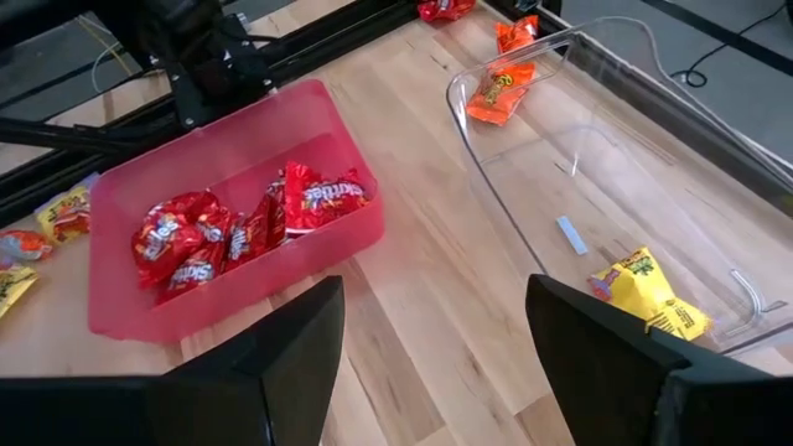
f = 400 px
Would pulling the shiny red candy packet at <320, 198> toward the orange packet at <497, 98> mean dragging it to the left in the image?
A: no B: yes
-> A
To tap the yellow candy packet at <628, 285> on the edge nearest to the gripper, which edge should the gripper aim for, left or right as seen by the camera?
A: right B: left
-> B
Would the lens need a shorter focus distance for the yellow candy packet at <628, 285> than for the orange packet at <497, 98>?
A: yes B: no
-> A
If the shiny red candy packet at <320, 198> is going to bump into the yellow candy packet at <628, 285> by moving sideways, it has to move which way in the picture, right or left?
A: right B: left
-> A
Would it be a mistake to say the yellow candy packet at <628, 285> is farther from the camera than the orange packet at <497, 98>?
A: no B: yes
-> B
